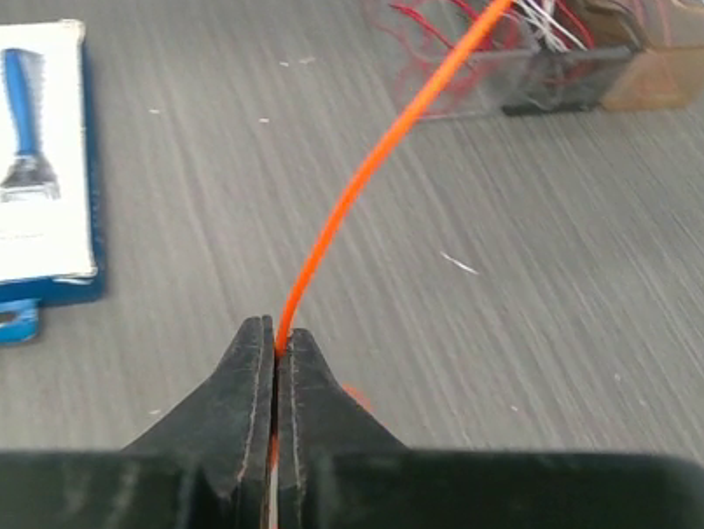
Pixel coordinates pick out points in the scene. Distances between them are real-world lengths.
The vector from the spot at pixel (406, 379) to the spot at pixel (685, 233) has a length of 23 cm.
The vector from the spot at pixel (563, 446) to the spot at pixel (89, 236) has a length of 28 cm.
The vector from the spot at pixel (224, 53) to the spot at pixel (21, 283) has a length of 23 cm.
Of the two, the spot at pixel (685, 233) and the spot at pixel (89, 236), the farther is the spot at pixel (685, 233).
In this image, the depth of the spot at pixel (208, 164) is roughly 43 cm.
The picture puts the spot at pixel (21, 283) at a depth of 34 cm.
Measured from the camera, the spot at pixel (224, 53) is 48 cm away.
